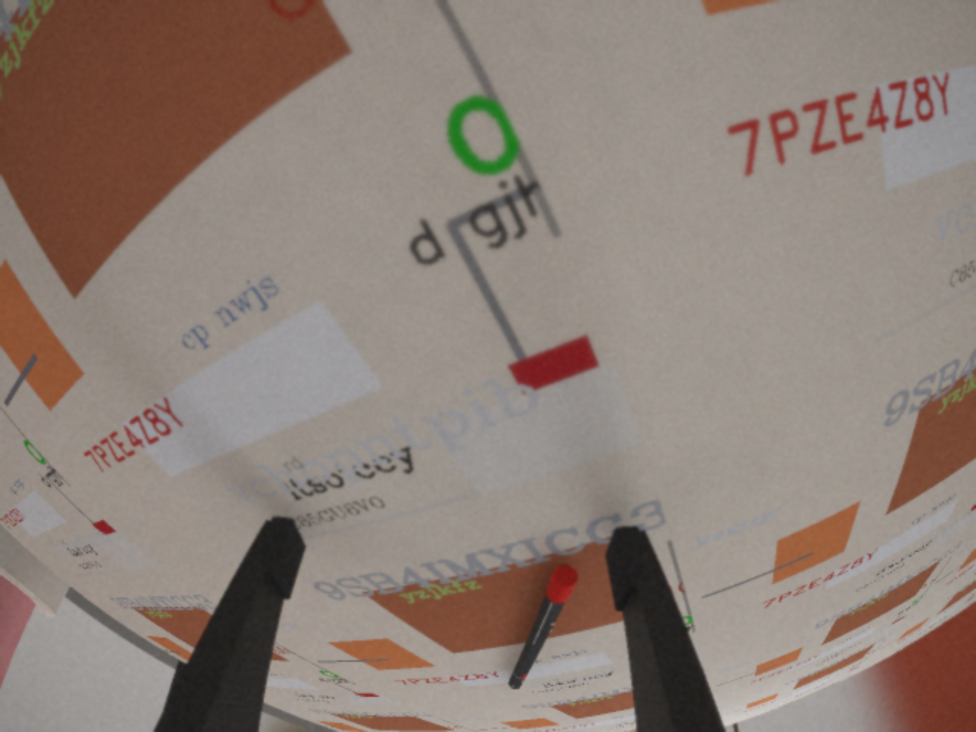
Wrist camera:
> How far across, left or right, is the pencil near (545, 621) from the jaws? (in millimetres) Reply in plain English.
The off-center distance of the pencil near (545, 621) from the gripper centerline is 32 millimetres to the right.
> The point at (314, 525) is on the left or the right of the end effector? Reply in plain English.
Aligning the TCP with the point at (314, 525) requires a shift to the left.
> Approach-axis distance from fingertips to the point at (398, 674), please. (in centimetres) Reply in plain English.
Looking down the gripper's axis, the fingertips are behind the point at (398, 674) by 0.8 centimetres.
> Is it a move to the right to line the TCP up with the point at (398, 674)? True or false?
False.
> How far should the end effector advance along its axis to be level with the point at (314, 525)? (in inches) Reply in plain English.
The point at (314, 525) lies ahead of the gripper tips, along the gripper axis, by 0.2 inches.
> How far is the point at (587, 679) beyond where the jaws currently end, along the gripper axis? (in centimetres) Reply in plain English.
Depth-wise, along the approach, the point at (587, 679) lies in front of the fingers by 0.8 centimetres.
